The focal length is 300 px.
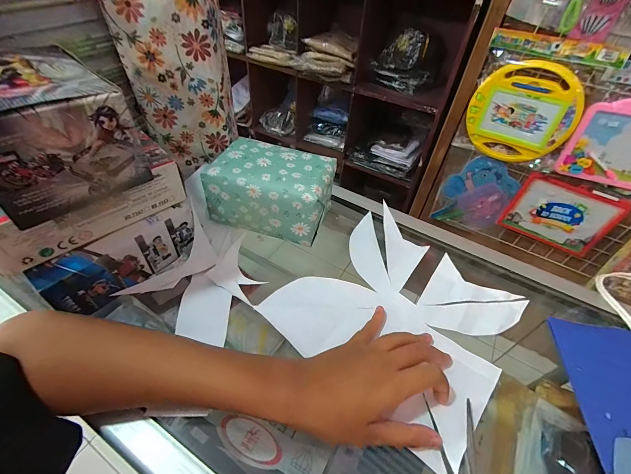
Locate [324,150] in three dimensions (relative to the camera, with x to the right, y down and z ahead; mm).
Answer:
(47, -435, 1518)

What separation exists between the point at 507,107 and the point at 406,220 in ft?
2.507

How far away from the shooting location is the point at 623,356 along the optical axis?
0.302 metres

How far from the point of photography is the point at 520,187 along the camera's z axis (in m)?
1.019

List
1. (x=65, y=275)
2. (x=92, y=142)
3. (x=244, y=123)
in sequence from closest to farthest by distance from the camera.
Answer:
1. (x=92, y=142)
2. (x=65, y=275)
3. (x=244, y=123)

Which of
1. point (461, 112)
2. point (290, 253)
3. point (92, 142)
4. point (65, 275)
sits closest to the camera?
point (92, 142)

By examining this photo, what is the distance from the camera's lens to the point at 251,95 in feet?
4.827

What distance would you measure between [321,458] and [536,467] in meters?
0.270

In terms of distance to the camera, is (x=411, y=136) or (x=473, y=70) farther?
(x=411, y=136)

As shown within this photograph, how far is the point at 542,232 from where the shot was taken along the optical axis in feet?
3.520

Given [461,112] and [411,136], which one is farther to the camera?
[411,136]

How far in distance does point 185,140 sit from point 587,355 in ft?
1.676

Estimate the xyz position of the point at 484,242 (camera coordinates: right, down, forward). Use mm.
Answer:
(681, 22, 1219)

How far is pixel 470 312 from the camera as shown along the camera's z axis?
0.335m

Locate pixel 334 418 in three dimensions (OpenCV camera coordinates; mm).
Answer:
(14, 133, 222)

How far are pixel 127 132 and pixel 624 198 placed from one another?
1.256 m

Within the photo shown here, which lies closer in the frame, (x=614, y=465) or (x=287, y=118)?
(x=614, y=465)

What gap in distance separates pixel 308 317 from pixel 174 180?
199mm

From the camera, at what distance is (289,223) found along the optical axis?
13.93 inches

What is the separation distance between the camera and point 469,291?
0.350 meters

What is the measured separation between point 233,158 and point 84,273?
0.628ft

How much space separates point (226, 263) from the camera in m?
0.350

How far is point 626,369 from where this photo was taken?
0.966 feet
